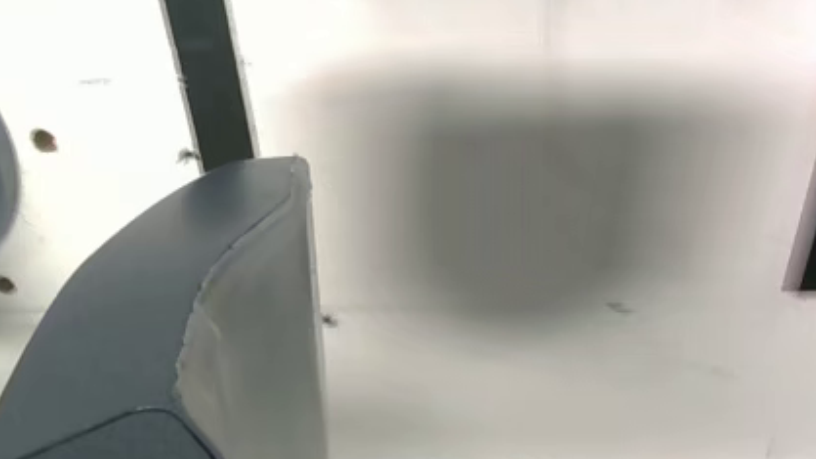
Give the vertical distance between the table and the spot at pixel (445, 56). 0.0 inches
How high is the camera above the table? 8.6 inches
